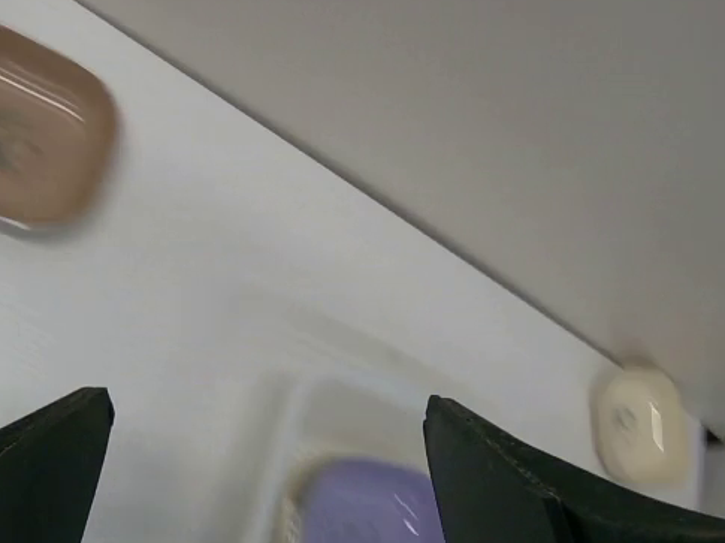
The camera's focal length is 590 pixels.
Determine how far the end effector tips are from the brown plate at pixel (5, 123). Measure in inches. Answer in a sentence. -> The distance from the fingertips to the brown plate at pixel (5, 123) is 16.2 inches.
